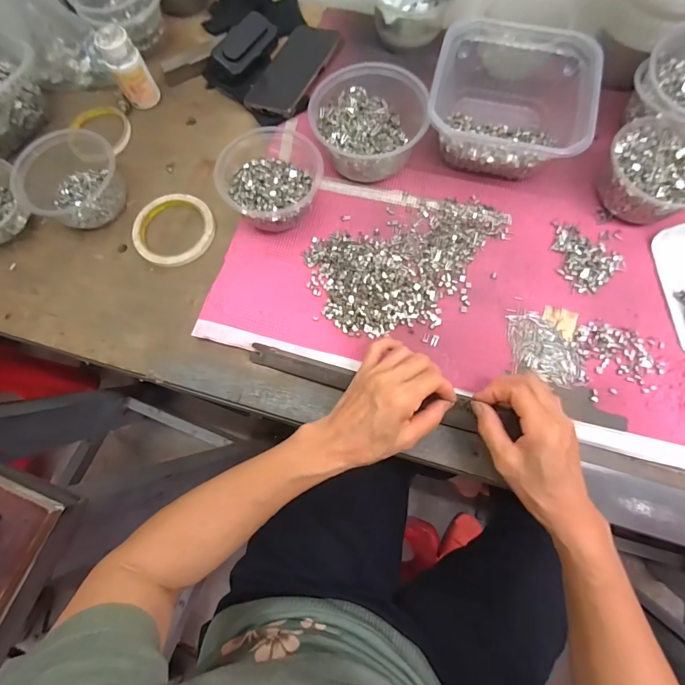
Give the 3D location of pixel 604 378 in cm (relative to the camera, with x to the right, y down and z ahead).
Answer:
(27.0, 3.8, 38.9)

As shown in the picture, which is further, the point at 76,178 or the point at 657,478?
the point at 76,178

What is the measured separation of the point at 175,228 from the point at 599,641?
57.9 centimetres

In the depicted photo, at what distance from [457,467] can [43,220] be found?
57.8cm

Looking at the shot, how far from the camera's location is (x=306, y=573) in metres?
0.470

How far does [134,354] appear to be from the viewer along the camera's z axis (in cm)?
42.4

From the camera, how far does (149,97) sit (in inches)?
20.26

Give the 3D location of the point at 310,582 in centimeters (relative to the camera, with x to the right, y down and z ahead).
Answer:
(-3.9, 29.5, 46.5)

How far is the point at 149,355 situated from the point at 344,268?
23.9cm

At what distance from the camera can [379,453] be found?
1.065 feet

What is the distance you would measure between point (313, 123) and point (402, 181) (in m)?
0.125

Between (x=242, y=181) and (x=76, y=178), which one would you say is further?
(x=76, y=178)

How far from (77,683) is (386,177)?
1.640 feet

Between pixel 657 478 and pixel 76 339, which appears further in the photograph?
pixel 76 339

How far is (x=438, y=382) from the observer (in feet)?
1.103

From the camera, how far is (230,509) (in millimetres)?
320

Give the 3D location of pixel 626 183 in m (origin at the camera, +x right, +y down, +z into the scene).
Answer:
(0.302, -0.169, 0.400)

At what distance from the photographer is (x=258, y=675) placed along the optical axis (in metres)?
0.271

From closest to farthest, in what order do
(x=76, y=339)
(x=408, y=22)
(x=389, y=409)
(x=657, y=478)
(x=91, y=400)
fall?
(x=389, y=409)
(x=657, y=478)
(x=76, y=339)
(x=408, y=22)
(x=91, y=400)

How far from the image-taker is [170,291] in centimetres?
44.8

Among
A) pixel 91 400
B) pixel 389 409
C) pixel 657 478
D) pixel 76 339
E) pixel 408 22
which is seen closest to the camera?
pixel 389 409

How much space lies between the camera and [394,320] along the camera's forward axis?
413 millimetres

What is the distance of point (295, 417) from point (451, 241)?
26.5 centimetres
